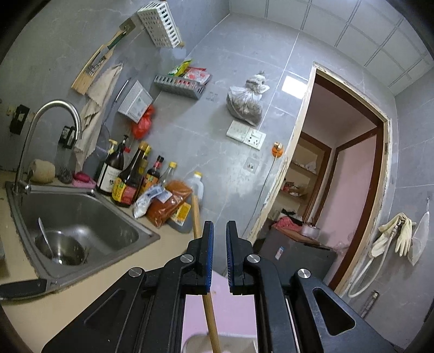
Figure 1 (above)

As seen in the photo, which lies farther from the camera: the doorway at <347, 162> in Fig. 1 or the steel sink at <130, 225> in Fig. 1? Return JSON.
{"estimate": "doorway"}
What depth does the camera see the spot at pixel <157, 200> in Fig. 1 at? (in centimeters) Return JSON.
{"estimate_cm": 61.1}
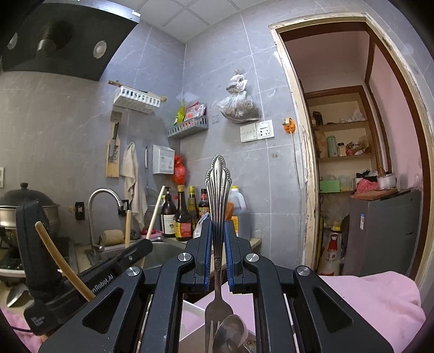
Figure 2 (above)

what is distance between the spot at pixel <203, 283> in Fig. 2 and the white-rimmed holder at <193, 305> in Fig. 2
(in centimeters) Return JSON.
{"estimate_cm": 11.5}
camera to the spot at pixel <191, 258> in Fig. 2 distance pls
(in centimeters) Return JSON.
{"estimate_cm": 7.7}
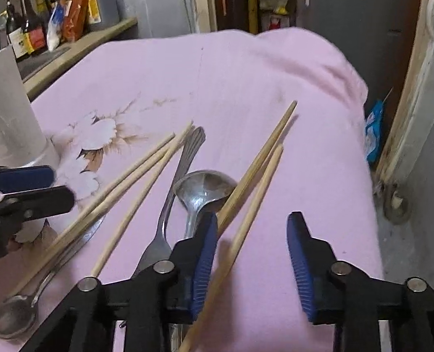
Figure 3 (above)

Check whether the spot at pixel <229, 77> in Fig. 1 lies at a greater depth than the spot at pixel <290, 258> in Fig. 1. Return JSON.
{"estimate": false}
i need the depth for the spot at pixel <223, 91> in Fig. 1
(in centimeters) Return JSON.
{"estimate_cm": 76.8}
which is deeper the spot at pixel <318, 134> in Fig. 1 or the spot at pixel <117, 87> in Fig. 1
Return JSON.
{"estimate": "spot at pixel <318, 134> in Fig. 1"}
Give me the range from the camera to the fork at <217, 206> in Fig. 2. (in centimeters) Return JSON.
{"estimate_cm": 11.9}
